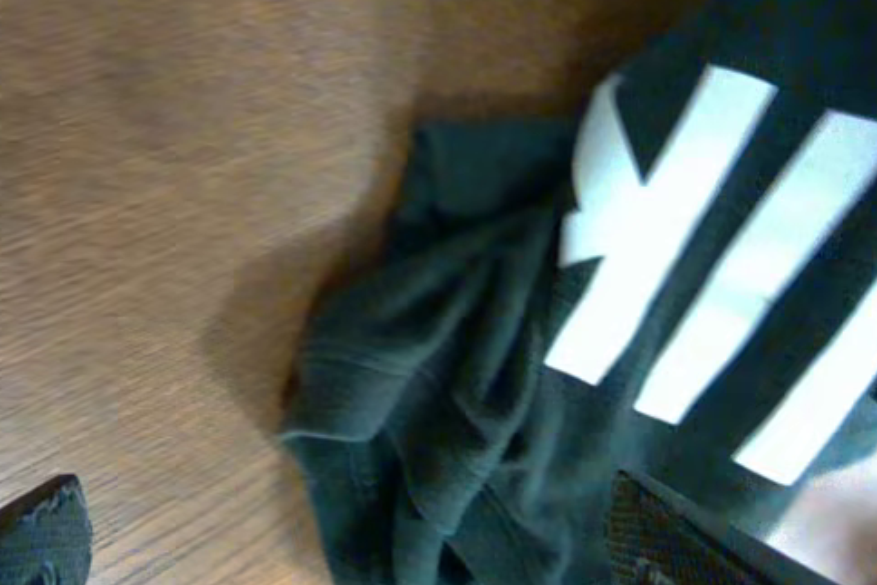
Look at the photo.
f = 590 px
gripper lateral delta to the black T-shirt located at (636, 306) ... 2.8 in right
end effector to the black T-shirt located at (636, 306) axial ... 2.3 in
